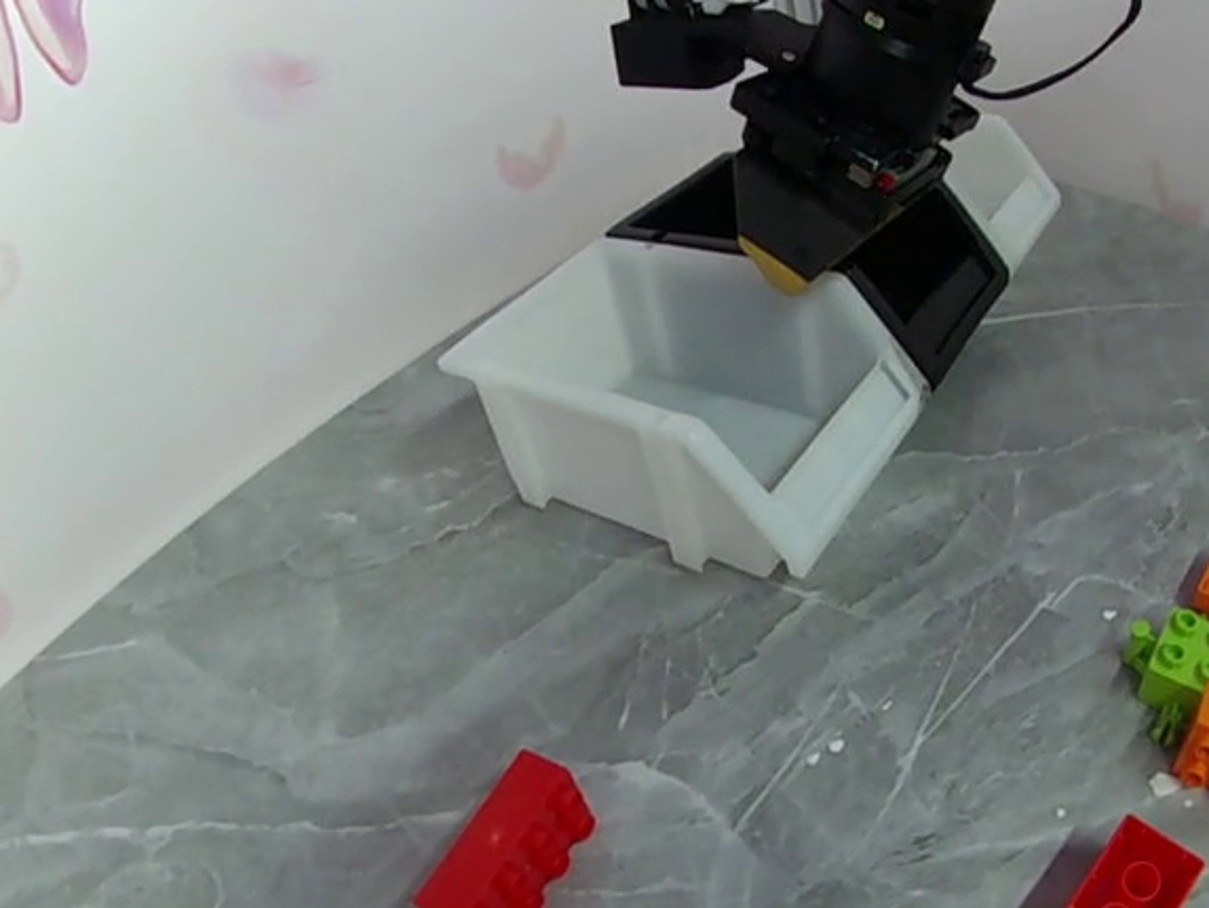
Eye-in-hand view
Q1. Which is shorter in length in real life, the white bin at 705,383 or the red lego at 511,849?
A1. the red lego

Q2. In the frame, is the red lego at 511,849 to the right or to the left of the white bin at 705,383?
A2. left

Q3. quick one: in the image, would the white bin at 705,383 go down or up to get to the red lego at 511,849?
A3. down

Q4. To get the red lego at 511,849 over to the white bin at 705,383, would it have to move closer to the camera or farther from the camera?
A4. farther

